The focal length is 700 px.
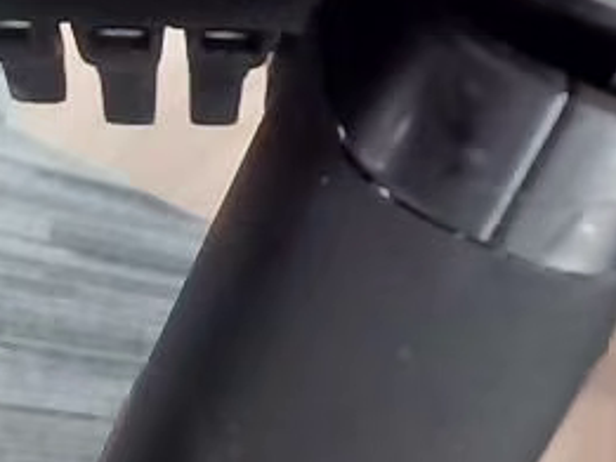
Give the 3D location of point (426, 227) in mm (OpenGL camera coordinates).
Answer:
(8, 0, -49)

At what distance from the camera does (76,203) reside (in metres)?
0.604

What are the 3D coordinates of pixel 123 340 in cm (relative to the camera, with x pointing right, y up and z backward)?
(-16.1, -9.5, -60.0)

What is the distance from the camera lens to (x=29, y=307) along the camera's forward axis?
0.569 meters

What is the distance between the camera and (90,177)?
0.614 meters

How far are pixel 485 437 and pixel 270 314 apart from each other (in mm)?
18

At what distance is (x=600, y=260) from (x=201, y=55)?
79mm

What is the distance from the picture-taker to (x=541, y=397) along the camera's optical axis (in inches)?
2.14

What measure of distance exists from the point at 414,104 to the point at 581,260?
0.049ft

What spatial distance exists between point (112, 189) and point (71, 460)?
0.233m

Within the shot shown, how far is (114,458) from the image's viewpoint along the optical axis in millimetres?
62

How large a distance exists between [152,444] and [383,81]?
0.034 meters

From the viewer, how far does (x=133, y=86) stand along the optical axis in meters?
0.140

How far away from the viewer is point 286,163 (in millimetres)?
51

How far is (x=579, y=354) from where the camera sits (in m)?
0.055

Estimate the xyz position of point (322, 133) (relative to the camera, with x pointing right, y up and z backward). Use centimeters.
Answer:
(0.1, 0.7, -4.9)

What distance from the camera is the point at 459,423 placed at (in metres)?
0.051
